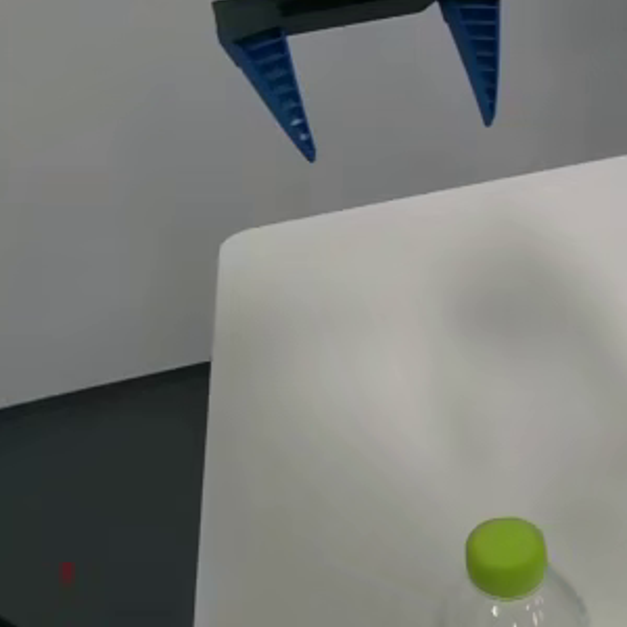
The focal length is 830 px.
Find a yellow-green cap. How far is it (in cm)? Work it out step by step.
Pixel: (502, 556)
Opposite edges: (467, 559), (546, 559)
Apparent size = 546 - 467 = 79 px
True size ≈ 3.0 cm
Distance = focal length × true size / apparent size = 830 × 3.0 / 79 = 31.5 cm
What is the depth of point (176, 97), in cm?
166.8
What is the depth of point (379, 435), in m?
0.692
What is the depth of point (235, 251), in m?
0.981
